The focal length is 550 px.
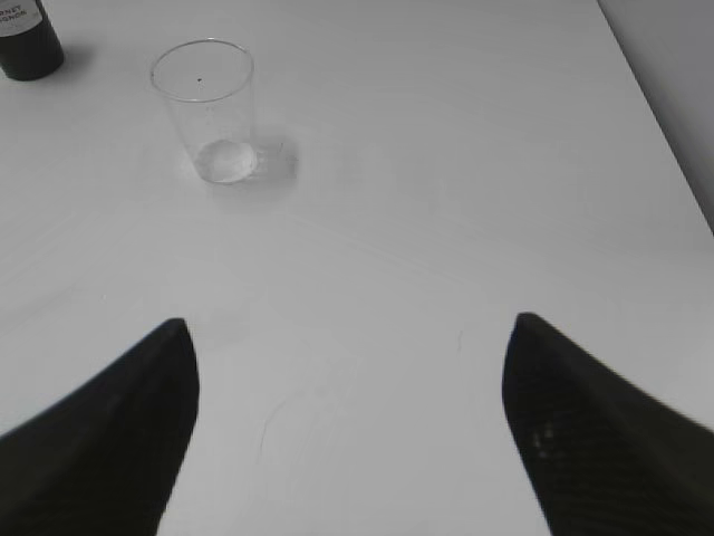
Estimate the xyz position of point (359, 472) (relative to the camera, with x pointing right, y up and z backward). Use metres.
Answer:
(0.000, -0.128, -0.313)

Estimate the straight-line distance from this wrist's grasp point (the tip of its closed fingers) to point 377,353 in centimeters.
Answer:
24.1

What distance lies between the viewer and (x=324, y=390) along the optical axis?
34.2 cm

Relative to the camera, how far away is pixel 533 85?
1.716 feet

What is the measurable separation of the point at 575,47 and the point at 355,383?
1.384 ft

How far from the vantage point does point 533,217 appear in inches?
16.79

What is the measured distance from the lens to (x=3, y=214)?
16.88 inches

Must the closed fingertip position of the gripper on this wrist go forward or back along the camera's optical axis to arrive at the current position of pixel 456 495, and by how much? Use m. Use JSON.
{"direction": "forward", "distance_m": 0.186}

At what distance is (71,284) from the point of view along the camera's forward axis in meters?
0.390

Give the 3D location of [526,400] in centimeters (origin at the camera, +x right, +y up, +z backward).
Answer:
(3.3, -3.0, -10.9)

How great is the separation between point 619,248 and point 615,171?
3.20 inches

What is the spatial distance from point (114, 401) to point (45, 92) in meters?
0.533

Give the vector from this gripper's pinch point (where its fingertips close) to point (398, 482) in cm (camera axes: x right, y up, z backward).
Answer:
(2.3, -10.7, -18.9)

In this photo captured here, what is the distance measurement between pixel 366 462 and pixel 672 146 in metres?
0.411

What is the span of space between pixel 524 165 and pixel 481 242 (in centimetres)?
9.4

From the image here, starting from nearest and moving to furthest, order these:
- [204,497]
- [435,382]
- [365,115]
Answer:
1. [204,497]
2. [435,382]
3. [365,115]

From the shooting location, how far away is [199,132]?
1.322 feet

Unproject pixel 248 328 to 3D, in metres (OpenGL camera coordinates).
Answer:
(-0.075, -0.055, -0.369)

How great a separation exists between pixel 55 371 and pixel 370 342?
202mm

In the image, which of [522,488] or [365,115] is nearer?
[522,488]

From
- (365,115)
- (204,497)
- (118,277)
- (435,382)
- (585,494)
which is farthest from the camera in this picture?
(365,115)

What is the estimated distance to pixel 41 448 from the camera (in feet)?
0.239

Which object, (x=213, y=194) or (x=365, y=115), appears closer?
(x=213, y=194)

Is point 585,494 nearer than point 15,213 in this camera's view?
Yes

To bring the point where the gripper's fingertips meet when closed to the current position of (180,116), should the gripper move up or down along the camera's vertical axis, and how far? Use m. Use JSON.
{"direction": "up", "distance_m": 0.119}

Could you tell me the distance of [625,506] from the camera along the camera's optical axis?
74mm

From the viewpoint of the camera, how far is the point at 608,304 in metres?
0.380
